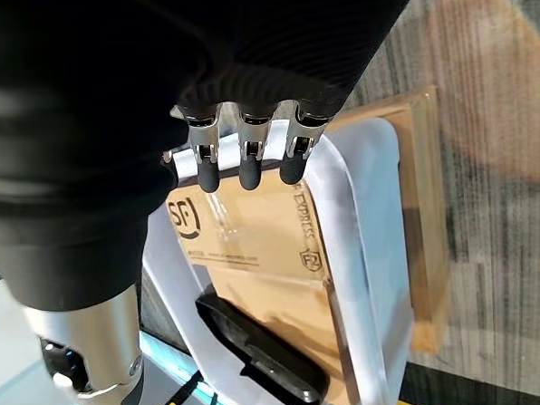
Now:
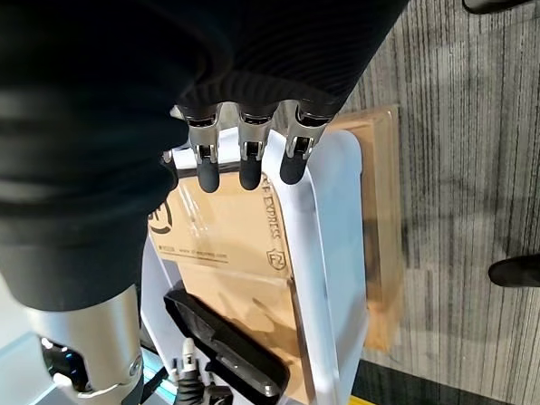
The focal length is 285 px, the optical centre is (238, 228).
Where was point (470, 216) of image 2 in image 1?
[526, 202]
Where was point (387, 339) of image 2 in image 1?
[435, 339]
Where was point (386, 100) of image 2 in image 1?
[422, 82]
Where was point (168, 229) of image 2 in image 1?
[197, 234]
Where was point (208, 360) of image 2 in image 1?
[243, 364]
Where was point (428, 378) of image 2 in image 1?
[482, 380]
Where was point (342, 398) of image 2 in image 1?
[390, 404]
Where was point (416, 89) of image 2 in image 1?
[455, 67]
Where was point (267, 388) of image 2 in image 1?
[306, 393]
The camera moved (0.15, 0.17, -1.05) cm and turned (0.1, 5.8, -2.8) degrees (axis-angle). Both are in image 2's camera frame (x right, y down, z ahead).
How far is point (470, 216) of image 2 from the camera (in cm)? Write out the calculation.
Same point in image 1: (526, 202)
Lens distortion: small
With the camera's turn undone = (526, 202) rotated by (-0.1, -5.8, 2.8) degrees = (474, 217)
Shift in x = 474 - 470 = 4 px, too small to triangulate
Estimated depth ≈ 52.5 cm
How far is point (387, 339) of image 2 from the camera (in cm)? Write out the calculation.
Same point in image 1: (435, 339)
Lens distortion: small
With the camera's turn undone = (435, 339) rotated by (-0.1, -5.8, 2.8) degrees = (390, 341)
Shift in x = 390 - 387 = 3 px, too small to triangulate
Estimated depth ≈ 55.8 cm
